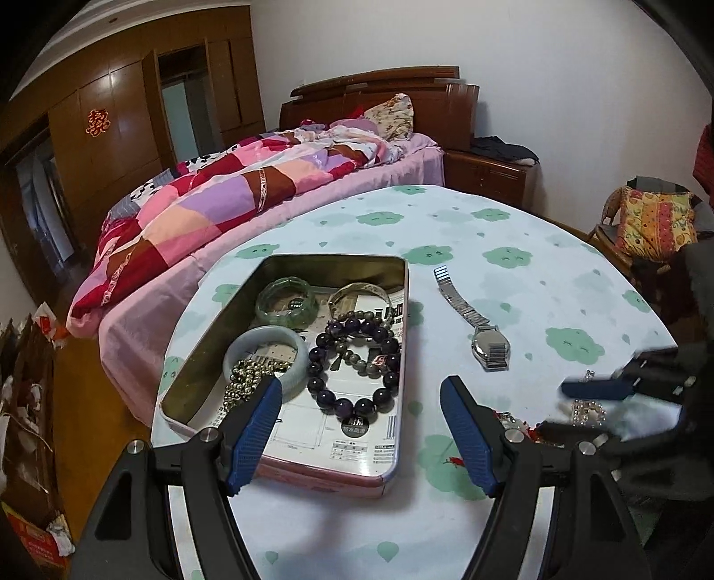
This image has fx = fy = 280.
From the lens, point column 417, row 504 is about 13 centimetres away.
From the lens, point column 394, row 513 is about 13 centimetres away.
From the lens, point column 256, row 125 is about 279 centimetres away.
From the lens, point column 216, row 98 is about 214 centimetres away.
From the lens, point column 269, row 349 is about 23 centimetres away.
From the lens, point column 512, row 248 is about 33 centimetres away.
